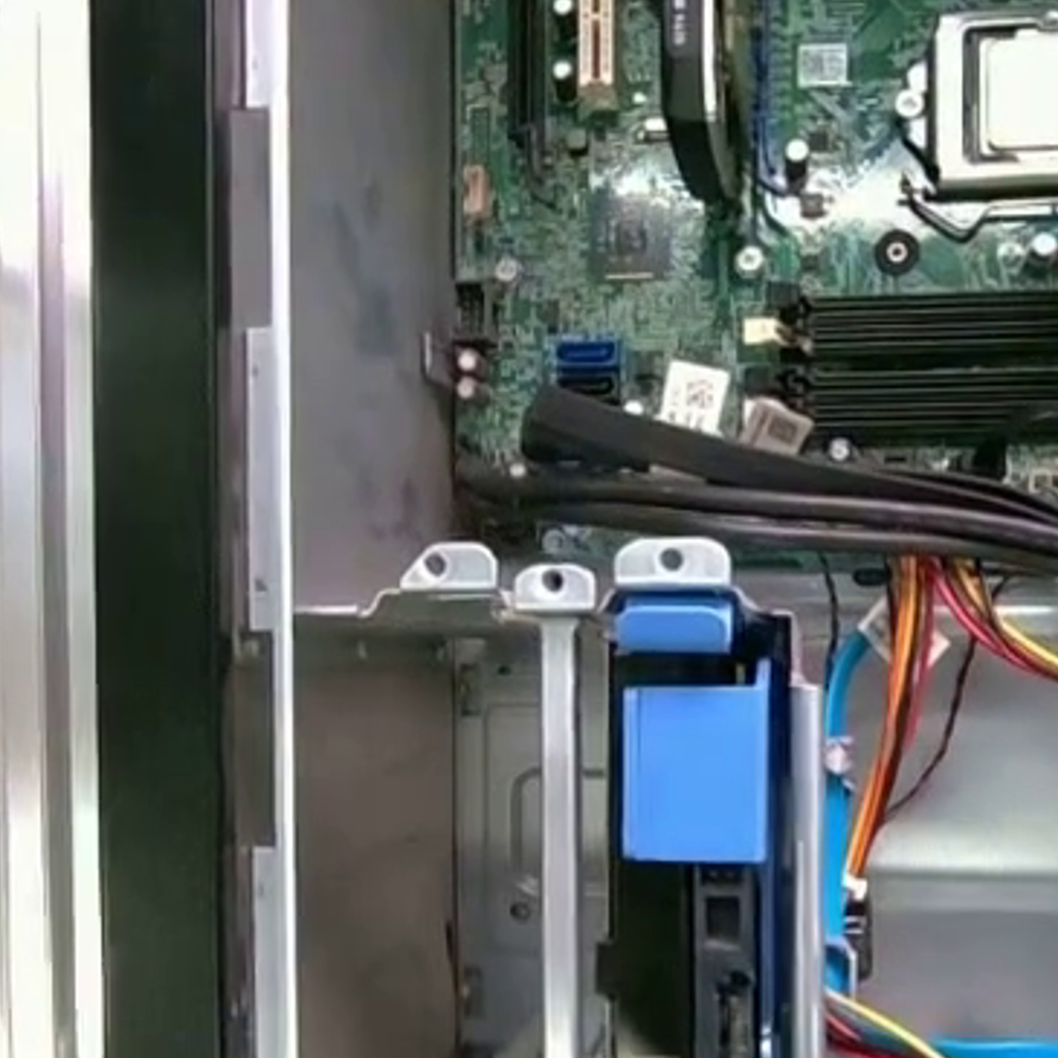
Prompt: To protect a centred gripper from the blue plastic latch seen at (694, 740), on which side should a bumper pad go, left or right?
Response: right

Prompt: Which vertical edge of the picture, right or left, is nearest to the blue plastic latch seen at (694, 740)?
Response: right

